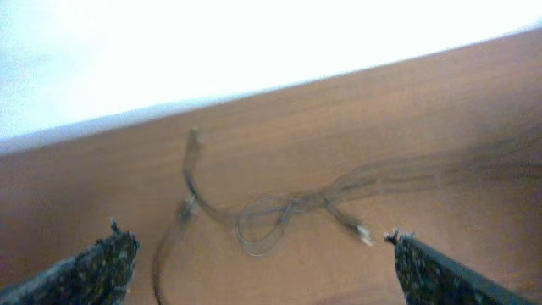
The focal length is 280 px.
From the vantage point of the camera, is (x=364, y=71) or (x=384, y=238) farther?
(x=364, y=71)

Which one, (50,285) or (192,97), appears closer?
(50,285)

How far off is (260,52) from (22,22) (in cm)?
33.7

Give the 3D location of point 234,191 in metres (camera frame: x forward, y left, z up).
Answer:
(0.370, 0.050, -0.051)

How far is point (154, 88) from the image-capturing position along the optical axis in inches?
19.12

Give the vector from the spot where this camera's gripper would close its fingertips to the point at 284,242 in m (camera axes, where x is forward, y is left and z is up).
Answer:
(0.221, -0.015, -0.069)

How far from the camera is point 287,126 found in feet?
1.416

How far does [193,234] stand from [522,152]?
0.428 metres

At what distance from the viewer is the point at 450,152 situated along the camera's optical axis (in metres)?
0.362

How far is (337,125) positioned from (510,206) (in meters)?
0.226

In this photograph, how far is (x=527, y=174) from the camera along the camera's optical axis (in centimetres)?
32.7

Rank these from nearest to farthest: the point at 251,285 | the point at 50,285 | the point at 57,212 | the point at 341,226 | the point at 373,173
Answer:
the point at 50,285, the point at 251,285, the point at 341,226, the point at 373,173, the point at 57,212

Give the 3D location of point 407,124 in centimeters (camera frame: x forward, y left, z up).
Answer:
(40.0, -19.9, 4.1)

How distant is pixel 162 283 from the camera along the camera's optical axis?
0.306m

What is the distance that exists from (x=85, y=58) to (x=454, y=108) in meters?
0.570

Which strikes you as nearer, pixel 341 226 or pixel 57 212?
pixel 341 226

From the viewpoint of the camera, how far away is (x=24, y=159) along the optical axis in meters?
0.470

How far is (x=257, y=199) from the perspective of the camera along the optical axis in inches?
14.05

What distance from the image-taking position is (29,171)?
1.473 ft

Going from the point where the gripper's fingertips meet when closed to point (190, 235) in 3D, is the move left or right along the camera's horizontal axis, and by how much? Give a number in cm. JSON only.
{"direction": "left", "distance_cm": 10.0}

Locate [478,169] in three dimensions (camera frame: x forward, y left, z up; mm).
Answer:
(339, -257, -21)

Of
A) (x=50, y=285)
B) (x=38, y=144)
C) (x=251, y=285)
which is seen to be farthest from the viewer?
(x=38, y=144)

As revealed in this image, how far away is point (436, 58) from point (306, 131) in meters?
0.286

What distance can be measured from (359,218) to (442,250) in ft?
0.290

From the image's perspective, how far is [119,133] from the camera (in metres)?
0.479

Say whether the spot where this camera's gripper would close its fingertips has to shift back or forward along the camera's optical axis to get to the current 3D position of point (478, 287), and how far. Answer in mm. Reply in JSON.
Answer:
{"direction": "back", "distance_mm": 31}

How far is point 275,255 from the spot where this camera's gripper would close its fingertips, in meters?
0.228
